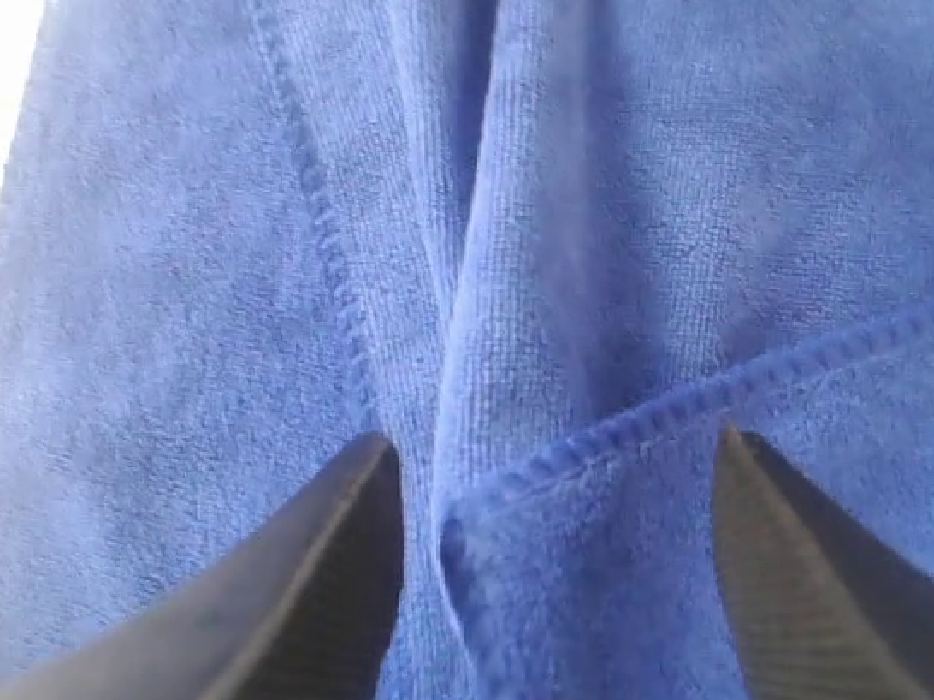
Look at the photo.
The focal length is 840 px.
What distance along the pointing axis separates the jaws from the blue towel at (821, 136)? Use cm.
about 6.3 cm
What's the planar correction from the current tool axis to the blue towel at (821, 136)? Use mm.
right by 53 mm, up by 38 mm
